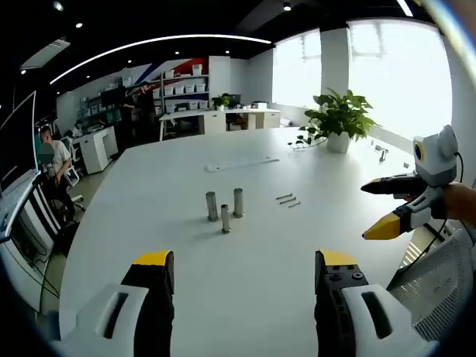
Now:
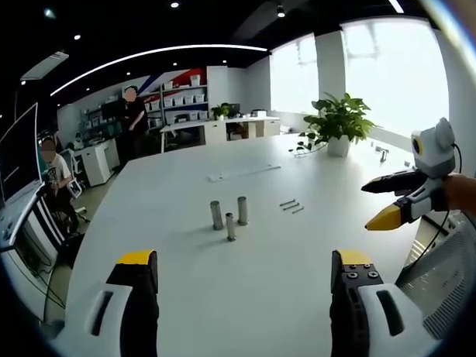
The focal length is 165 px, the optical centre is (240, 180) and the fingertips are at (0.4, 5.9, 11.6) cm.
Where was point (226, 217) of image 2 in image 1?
[222, 208]
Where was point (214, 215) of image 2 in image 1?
[209, 206]
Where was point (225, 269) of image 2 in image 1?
[220, 262]
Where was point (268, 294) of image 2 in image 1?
[262, 289]
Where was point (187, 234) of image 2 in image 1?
[183, 224]
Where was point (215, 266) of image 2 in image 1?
[209, 257]
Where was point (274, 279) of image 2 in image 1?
[267, 274]
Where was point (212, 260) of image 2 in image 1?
[207, 252]
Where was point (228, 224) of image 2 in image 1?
[223, 216]
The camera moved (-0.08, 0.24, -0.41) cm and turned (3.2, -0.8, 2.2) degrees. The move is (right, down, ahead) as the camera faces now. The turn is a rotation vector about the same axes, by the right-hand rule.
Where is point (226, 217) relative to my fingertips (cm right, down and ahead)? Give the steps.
Same point in image 1: (222, 208)
Lens distortion: small
Without the rotation = (222, 208) rotated by (-3.2, 0.8, -2.2) degrees = (225, 218)
Disparity in x = 225 - 226 = -1 px, too small to triangulate
Estimated depth ≈ 30.2 cm
Right of the camera = (x - centre x) × depth / focal length = (226 - 240) × 30.2 / 165 = -2.6 cm
Down from the camera = (y - centre y) × depth / focal length = (217 - 180) × 30.2 / 165 = 6.8 cm
From the fingertips = (right, down, depth) - fingertips = (-2.6, 6.8, 30.2) - (0.4, 5.9, 11.6) = (-3.0, 0.9, 18.6) cm
Between the fingers? no
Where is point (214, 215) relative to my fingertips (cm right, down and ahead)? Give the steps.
Same point in image 1: (209, 206)
Lens distortion: small
Without the rotation = (209, 206) rotated by (-3.2, 0.8, -2.2) degrees = (212, 217)
Disparity in x = 212 - 214 = -2 px, too small to triangulate
Estimated depth ≈ 33.4 cm
Right of the camera ≈ -5.4 cm
Down from the camera ≈ 7.3 cm
From the fingertips = (right, down, depth) - fingertips = (-5.4, 7.3, 33.4) - (0.4, 5.9, 11.6) = (-5.8, 1.4, 21.8) cm
Between the fingers? no
